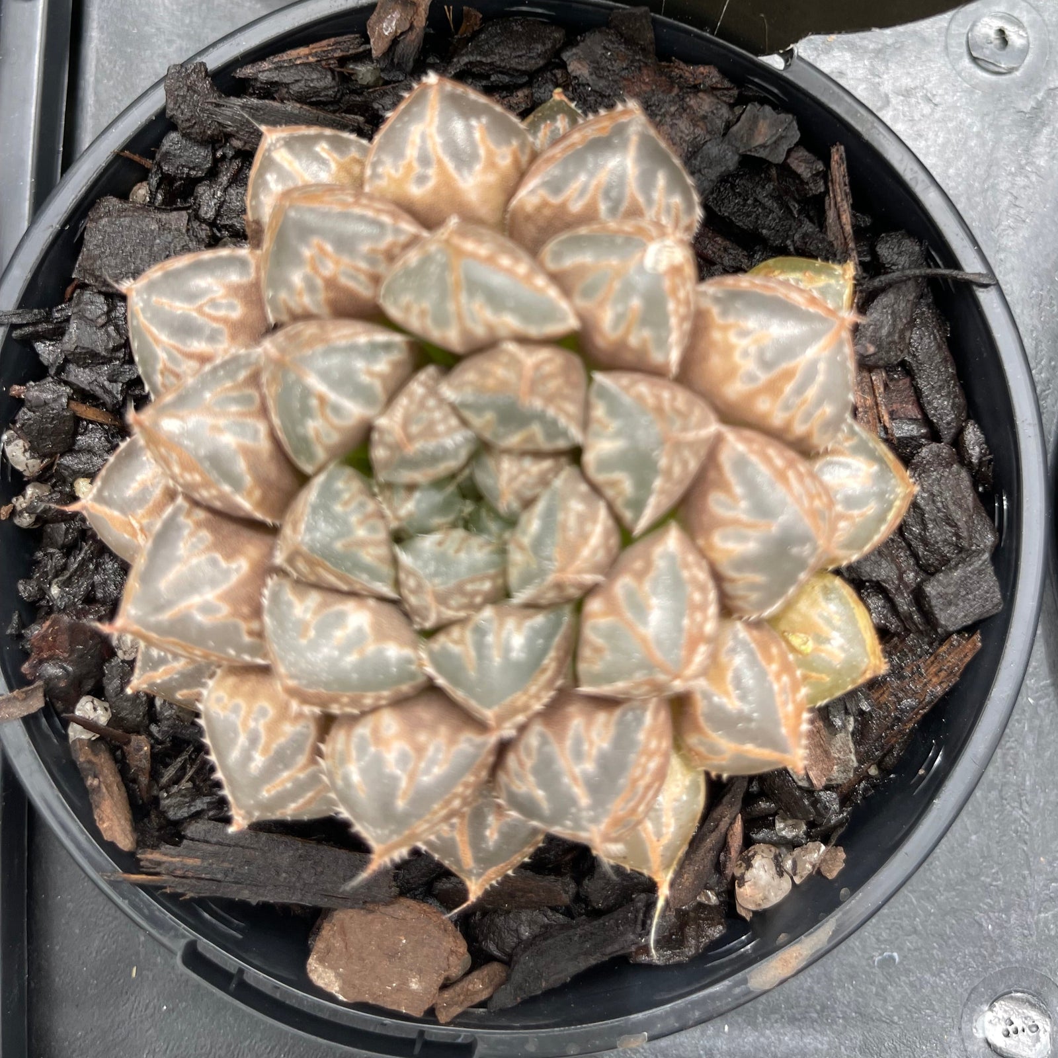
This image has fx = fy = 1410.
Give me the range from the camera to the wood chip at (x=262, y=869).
around 7.5 inches

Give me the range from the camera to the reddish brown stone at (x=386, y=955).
around 7.6 inches

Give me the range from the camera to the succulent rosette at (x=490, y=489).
around 5.8 inches

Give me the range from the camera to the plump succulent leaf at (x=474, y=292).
around 5.4 inches

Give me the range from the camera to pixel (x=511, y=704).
around 5.6 inches

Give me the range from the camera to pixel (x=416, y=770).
around 5.7 inches

